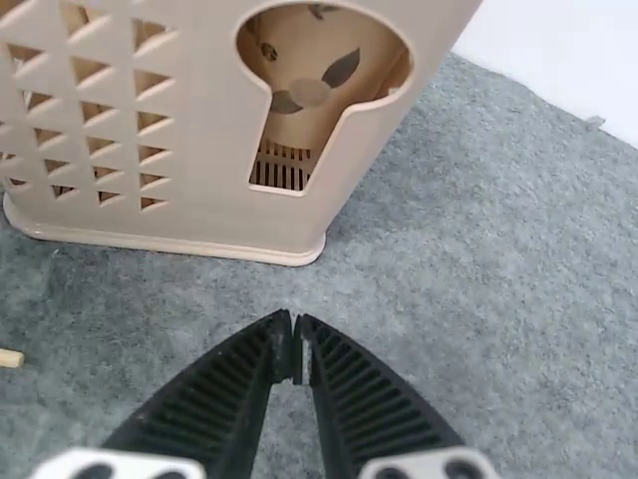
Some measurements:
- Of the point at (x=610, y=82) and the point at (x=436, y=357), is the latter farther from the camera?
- Nope
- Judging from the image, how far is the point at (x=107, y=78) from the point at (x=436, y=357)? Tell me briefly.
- Estimated: 17.5 centimetres.
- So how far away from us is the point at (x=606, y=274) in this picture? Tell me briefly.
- Somewhere near 27.6 centimetres.
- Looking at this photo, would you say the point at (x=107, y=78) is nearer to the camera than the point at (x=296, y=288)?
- Yep
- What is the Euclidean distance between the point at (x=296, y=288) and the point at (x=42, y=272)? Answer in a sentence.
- I'd say 10.4 centimetres.
